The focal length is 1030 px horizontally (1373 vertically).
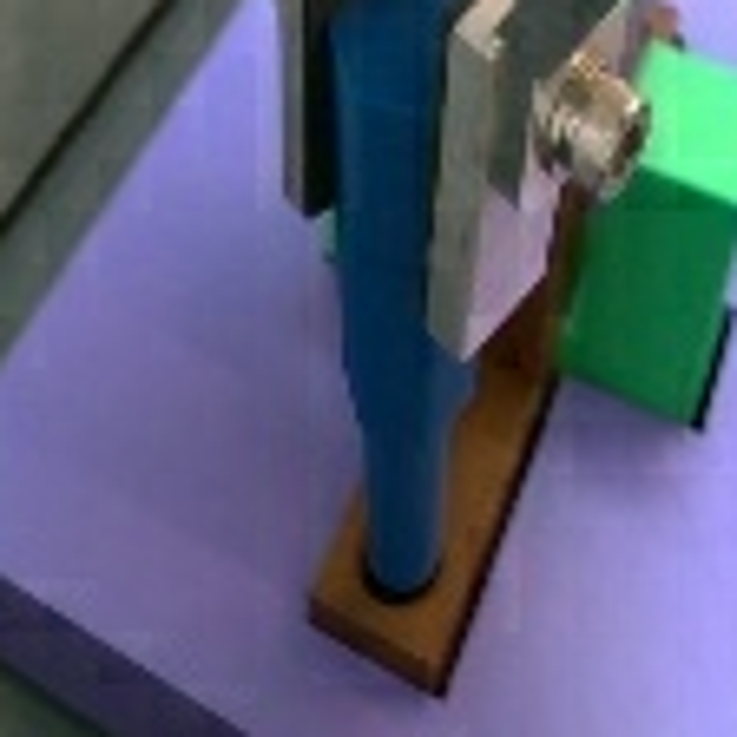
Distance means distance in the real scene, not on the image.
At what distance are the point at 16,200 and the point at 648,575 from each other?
250 mm

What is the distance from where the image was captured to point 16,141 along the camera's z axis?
365 millimetres

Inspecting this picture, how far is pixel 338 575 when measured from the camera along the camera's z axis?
0.730 ft

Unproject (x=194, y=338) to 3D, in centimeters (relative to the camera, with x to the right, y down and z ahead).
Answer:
(-4.5, -0.6, 26.7)

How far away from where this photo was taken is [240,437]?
9.90 inches

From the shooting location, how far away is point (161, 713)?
0.777ft

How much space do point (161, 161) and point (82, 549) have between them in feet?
0.323

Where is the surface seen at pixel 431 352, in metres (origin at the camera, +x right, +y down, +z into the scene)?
(0.010, -0.002, 0.166)

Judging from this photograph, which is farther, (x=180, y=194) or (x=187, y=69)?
(x=187, y=69)

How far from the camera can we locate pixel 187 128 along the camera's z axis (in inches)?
12.02

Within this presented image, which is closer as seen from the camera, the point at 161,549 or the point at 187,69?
the point at 161,549

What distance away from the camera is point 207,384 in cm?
26.0

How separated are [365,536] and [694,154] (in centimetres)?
9.1

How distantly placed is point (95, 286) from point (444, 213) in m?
0.164

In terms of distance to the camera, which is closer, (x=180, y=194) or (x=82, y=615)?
(x=82, y=615)

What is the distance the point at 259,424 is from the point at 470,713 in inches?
2.96

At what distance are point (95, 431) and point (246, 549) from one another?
47mm

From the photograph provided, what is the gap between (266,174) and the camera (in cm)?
29.5

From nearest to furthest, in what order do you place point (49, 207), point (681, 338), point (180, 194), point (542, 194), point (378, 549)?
point (542, 194) → point (378, 549) → point (681, 338) → point (180, 194) → point (49, 207)

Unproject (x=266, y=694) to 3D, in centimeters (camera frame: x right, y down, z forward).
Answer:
(-2.2, 5.3, 21.9)

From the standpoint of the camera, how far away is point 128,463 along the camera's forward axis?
0.249 meters

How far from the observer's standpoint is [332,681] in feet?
0.722

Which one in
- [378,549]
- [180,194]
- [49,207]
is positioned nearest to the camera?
[378,549]
